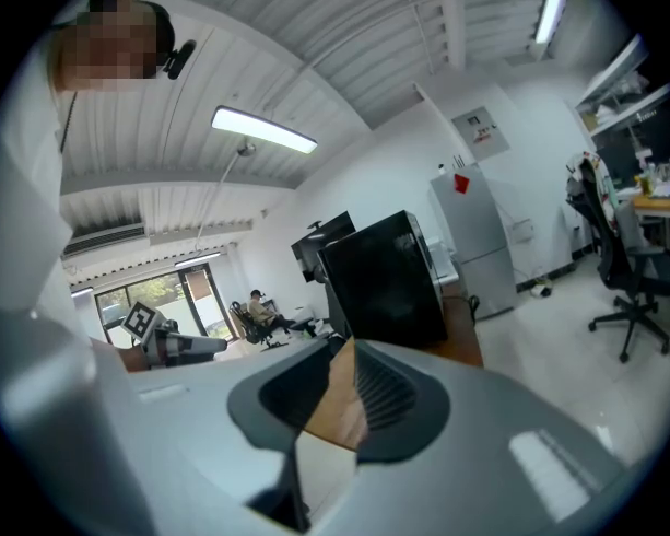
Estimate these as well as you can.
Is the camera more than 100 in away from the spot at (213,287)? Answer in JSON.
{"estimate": true}
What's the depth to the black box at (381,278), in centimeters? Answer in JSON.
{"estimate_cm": 53.1}
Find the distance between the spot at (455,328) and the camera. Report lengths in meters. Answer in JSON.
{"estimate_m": 0.520}
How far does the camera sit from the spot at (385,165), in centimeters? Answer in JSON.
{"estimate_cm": 194.8}
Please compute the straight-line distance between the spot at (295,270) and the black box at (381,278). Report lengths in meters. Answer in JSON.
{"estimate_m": 2.967}
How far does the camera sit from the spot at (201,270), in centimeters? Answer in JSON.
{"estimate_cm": 415.1}
